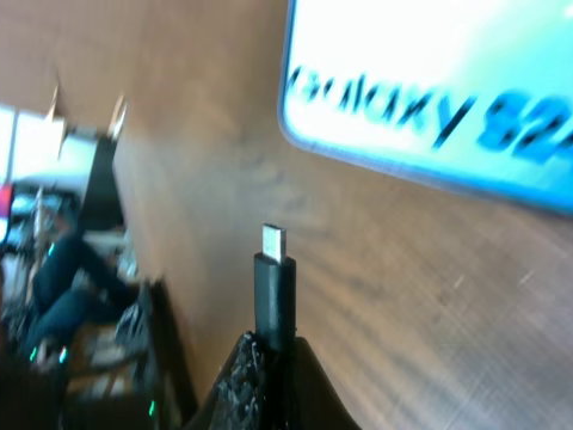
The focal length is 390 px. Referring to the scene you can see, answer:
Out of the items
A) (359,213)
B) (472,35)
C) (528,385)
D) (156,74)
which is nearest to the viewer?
(472,35)

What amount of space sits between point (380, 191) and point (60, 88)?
65.3cm

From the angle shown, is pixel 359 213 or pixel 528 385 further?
pixel 359 213

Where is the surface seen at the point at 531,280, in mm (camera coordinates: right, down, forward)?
(82, 22, 128)

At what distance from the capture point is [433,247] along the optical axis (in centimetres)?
16.0

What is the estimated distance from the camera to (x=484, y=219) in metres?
0.14

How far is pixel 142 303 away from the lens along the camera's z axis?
0.40 meters

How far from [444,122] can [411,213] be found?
0.329ft

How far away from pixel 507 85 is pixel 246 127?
25.6 cm

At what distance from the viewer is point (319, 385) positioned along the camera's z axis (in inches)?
2.63

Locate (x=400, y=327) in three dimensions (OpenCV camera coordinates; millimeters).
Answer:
(50, 49, 169)

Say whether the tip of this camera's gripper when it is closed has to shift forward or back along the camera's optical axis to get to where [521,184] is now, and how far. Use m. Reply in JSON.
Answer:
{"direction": "back", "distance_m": 0.024}

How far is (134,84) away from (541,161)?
28.06 inches

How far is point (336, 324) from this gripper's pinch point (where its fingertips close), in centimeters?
11.2

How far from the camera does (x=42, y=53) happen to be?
600 mm

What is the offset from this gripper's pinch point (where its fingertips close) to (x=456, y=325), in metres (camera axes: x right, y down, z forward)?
(0.066, 0.008, 0.053)

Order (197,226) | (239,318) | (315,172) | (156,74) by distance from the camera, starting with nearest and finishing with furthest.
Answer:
1. (315,172)
2. (239,318)
3. (197,226)
4. (156,74)

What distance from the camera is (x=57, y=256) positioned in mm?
1756

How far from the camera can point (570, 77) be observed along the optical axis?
6.3 cm

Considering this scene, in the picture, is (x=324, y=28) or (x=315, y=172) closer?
(x=324, y=28)

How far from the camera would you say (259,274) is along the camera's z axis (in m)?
0.09

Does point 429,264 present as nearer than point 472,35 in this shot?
No

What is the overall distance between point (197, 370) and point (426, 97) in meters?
0.32

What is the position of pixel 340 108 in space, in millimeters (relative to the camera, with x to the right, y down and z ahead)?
(12, -24, 87)

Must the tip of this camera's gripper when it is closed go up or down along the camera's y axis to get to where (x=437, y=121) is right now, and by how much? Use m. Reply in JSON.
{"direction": "up", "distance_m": 0.053}

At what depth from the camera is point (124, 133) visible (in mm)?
693

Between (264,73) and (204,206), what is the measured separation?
133mm
